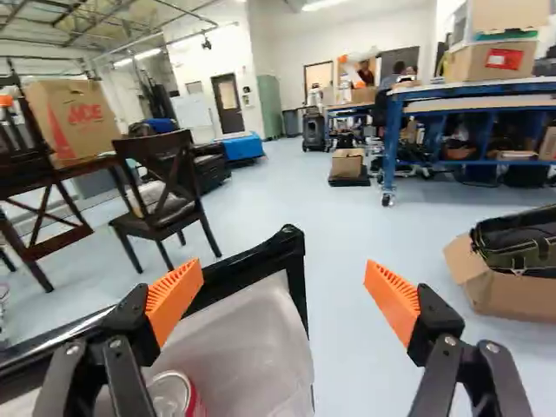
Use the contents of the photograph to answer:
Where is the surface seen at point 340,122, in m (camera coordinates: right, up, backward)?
(1.213, 2.167, -4.682)

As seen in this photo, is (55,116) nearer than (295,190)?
Yes

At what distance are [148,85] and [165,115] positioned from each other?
18.34 inches

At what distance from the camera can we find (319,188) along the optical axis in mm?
2639

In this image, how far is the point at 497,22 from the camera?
48.24 inches

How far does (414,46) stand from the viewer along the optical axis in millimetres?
4719

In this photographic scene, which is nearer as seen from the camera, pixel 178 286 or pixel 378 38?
pixel 178 286

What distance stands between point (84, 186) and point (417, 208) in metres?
4.056

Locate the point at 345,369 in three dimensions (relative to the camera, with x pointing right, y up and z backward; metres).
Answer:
(0.229, -0.594, -0.804)

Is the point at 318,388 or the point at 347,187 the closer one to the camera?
the point at 318,388

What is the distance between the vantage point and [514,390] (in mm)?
78

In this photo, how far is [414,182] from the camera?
2.474 m

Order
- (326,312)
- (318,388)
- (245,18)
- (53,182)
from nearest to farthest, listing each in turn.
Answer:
1. (318,388)
2. (326,312)
3. (53,182)
4. (245,18)

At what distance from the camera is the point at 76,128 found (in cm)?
167.2

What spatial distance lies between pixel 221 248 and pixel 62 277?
1203 millimetres

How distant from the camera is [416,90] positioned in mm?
1589

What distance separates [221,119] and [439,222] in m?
6.313

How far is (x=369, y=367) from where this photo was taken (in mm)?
802

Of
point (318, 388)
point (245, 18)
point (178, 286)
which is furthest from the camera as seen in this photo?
point (245, 18)

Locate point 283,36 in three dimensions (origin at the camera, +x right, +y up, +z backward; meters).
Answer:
(-0.079, 4.761, -5.374)

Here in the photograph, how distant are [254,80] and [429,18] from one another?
421.7cm

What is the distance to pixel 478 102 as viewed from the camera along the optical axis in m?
1.497

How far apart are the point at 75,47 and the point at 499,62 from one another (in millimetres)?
8037
